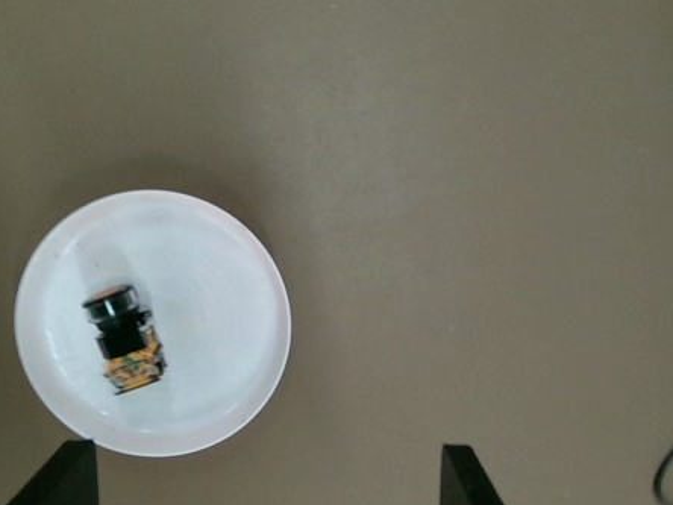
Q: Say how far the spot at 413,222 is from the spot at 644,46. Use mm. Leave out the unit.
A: 205
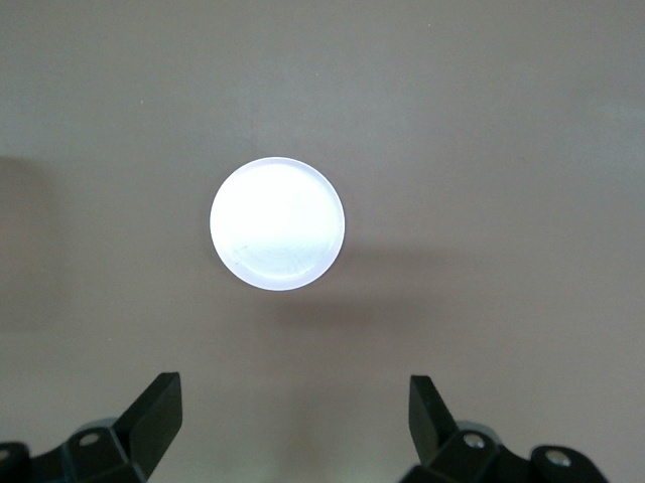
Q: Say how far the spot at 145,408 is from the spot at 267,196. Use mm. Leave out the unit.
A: 436
